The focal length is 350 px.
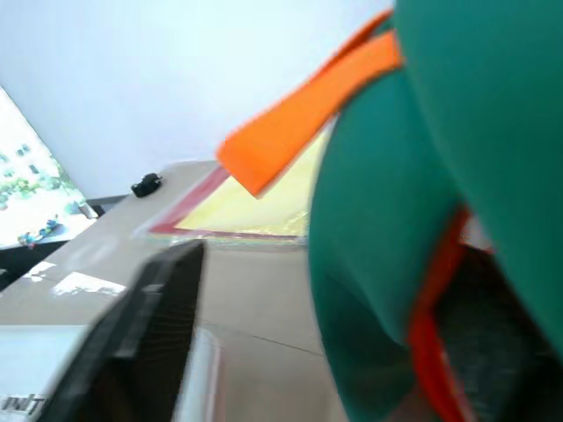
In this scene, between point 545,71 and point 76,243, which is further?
point 76,243

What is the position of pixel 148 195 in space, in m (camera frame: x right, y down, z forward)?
(-0.263, -0.031, 0.709)

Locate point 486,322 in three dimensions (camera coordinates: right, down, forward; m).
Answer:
(0.041, 0.022, 0.067)

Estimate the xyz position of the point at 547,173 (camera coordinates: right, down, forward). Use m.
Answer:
(0.041, -0.006, 0.052)

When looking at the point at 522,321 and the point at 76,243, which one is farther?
the point at 76,243

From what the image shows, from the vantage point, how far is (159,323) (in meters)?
0.068

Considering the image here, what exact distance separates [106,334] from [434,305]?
0.067 m

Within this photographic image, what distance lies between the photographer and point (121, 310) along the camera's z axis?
68 mm

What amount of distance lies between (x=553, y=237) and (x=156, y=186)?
2.408 ft

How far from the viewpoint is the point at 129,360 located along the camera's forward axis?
60mm

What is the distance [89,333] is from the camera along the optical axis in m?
0.065

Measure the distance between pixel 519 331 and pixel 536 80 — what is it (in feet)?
0.142

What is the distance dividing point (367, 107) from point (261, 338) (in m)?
0.238

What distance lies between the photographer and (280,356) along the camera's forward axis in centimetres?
25.4

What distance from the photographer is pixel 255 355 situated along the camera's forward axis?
261 mm

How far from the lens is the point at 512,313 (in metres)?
0.064

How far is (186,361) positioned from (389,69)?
77mm

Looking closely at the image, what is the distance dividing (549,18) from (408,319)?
0.057 m

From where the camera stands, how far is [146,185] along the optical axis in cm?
71.4

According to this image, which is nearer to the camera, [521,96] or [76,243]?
[521,96]

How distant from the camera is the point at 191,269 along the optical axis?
89 millimetres
